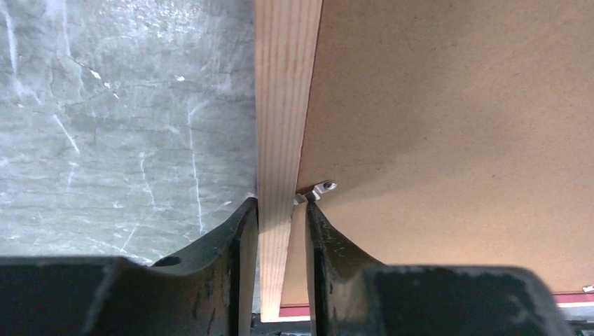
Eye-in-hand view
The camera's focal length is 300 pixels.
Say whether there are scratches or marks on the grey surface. Yes, the grey surface has pale scratches and marks on it.
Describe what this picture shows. Two dark gripper fingers are positioned around a pale wooden strip at the edge of a flat brown panel, with a small metal piece by the strip, a scuffed grey surface to the left and a red edge along the bottom right.
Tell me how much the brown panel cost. I can't tell from the photo what the brown panel cost.
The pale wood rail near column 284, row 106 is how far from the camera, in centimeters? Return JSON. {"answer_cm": 10.1}
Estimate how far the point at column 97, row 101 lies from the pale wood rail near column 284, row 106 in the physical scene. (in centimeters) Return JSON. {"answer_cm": 6.7}
